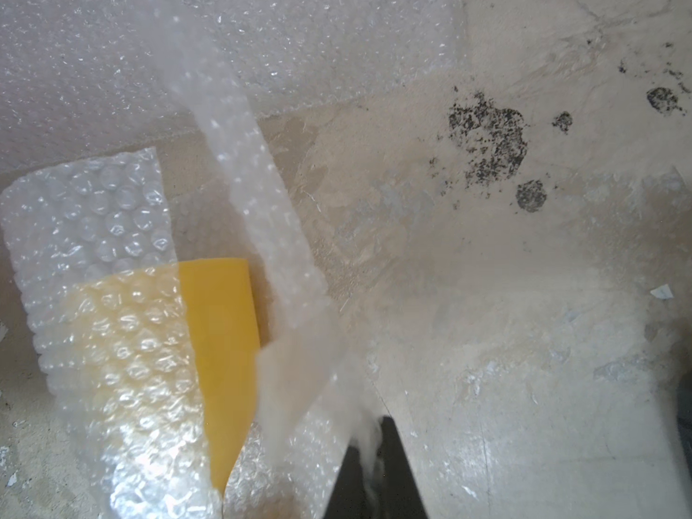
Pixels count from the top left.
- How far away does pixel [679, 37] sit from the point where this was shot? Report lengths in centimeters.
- 17.8cm.
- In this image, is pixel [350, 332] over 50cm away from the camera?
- no
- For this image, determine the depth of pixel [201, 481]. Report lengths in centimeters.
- Around 14.7cm.
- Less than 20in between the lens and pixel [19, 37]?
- yes
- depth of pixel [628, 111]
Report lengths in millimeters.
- Maybe 181mm.
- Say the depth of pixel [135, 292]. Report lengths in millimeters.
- It's 146mm away.
